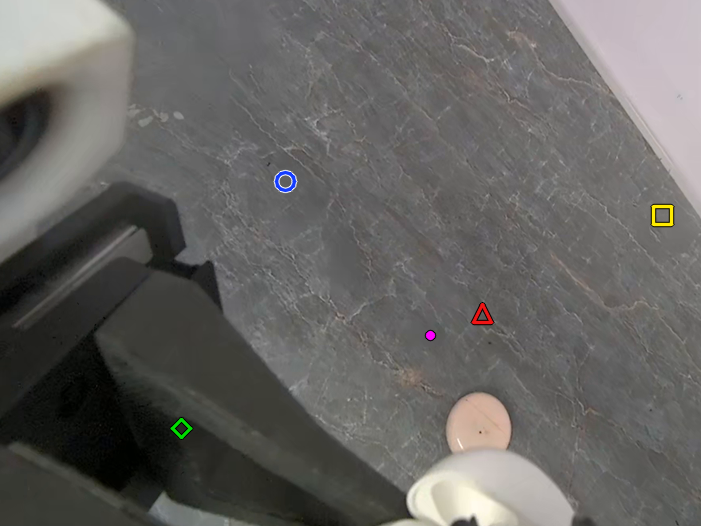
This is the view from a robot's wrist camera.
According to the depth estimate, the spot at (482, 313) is 438 millimeters from the camera.
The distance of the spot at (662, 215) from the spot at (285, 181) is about 375 millimeters.
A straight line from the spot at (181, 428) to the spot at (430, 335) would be 316 millimeters long.
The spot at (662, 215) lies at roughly 502 millimeters from the camera.
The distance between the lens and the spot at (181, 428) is 126 millimeters.
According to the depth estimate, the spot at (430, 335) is 426 millimeters from the camera.
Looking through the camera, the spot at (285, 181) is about 455 millimeters away.
